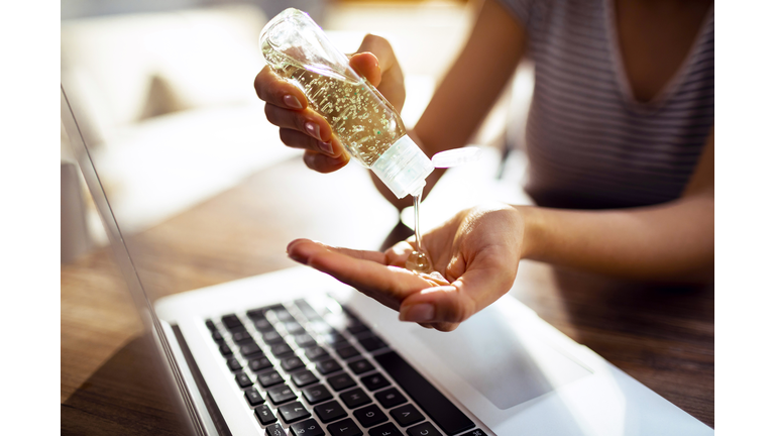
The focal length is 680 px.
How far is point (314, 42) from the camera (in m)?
0.382
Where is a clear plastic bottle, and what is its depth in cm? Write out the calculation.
Location: (345, 101)
Edges: (272, 18), (422, 188)
Apparent size = sqrt((422 - 272)^2 + (188 - 18)^2) = 227 px
Real size: about 12.6 cm
Distance from the camera = focal length * real size / apparent size = 680 * 12.6 / 227 = 37.7 cm
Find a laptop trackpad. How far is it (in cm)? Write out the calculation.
Location: (502, 359)
Edges: (413, 331), (590, 373)
Apparent size = sqrt((590 - 413)^2 + (373 - 331)^2) = 182 px
Real size: about 9.9 cm
Distance from the camera = focal length * real size / apparent size = 680 * 9.9 / 182 = 37.0 cm
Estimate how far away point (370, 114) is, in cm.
37.4
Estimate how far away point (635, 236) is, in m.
0.483
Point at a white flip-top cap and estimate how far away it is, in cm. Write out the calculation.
Location: (404, 168)
Edges: (400, 138), (406, 195)
Apparent size = sqrt((406 - 400)^2 + (195 - 138)^2) = 57 px
Real size: about 3.1 cm
Distance from the camera = focal length * real size / apparent size = 680 * 3.1 / 57 = 37.0 cm
